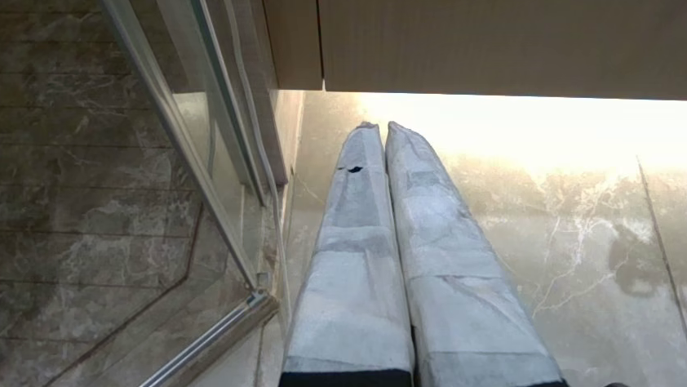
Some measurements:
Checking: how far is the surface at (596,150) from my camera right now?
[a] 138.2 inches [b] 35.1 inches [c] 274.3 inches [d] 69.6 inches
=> b
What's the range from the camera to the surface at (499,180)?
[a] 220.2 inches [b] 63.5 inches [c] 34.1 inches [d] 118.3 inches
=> c
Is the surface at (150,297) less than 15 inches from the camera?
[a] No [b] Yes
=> a
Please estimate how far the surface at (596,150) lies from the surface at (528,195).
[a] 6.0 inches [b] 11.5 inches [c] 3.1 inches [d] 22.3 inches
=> a
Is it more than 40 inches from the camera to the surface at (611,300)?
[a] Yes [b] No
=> b
